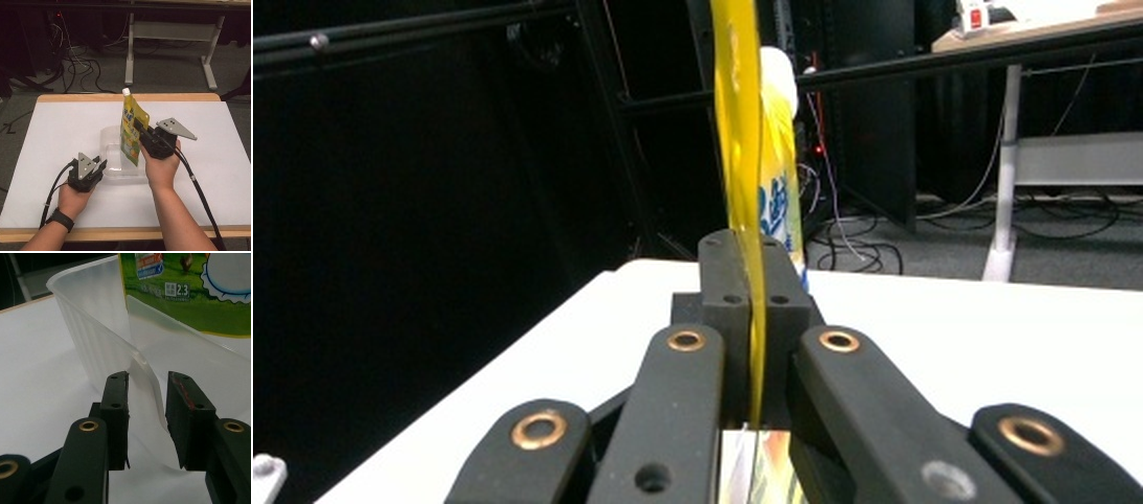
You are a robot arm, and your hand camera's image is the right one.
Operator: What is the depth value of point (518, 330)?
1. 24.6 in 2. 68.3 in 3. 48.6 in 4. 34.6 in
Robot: 3
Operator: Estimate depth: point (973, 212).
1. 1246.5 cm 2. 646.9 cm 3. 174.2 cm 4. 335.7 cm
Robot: 3
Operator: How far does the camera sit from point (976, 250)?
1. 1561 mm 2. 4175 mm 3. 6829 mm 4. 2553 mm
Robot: 1
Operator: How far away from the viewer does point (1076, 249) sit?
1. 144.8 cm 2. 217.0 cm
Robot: 1
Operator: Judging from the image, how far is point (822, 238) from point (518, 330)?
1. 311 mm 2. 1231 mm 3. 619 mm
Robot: 2
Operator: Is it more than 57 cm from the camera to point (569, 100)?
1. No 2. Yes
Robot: 2
